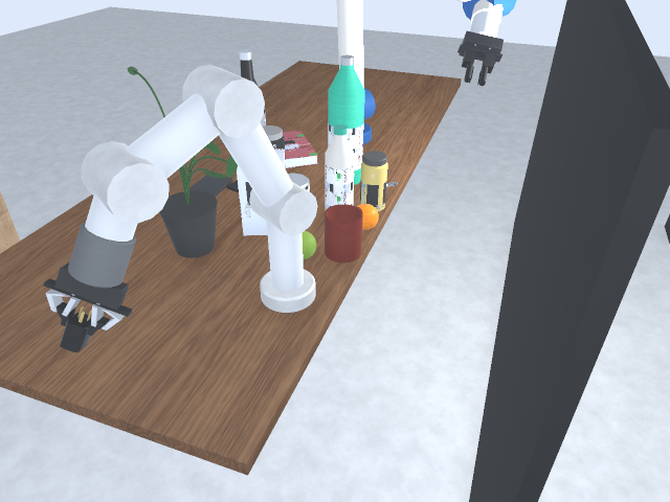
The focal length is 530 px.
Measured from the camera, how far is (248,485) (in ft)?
4.343

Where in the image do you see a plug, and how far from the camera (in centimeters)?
(76, 332), 70.4 centimeters

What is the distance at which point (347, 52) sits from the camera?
56.63 inches

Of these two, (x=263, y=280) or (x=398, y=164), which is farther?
(x=398, y=164)

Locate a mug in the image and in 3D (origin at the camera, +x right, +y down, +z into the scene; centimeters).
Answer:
(343, 234), at (1.8, -3.2, 103.9)

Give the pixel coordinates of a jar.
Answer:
[374,179]

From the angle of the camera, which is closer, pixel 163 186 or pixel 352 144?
pixel 163 186

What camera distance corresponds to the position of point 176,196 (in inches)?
42.90

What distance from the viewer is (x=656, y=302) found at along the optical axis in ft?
6.300

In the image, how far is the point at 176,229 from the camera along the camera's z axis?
103.6 centimetres

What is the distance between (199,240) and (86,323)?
371 mm

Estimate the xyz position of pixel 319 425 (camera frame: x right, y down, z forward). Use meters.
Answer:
(-0.042, 0.488, 1.474)

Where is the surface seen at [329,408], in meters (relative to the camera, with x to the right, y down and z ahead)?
(-0.017, 0.455, 1.521)

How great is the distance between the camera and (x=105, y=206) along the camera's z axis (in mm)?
644

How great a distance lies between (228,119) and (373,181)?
0.552m

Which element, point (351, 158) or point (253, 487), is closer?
point (351, 158)

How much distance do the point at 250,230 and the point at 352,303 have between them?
0.825 meters

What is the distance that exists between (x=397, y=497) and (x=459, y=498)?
152mm

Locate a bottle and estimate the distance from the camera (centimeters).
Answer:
[339,168], 115.3 centimeters

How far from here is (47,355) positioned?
2.827 feet

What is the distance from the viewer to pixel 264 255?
1097 millimetres
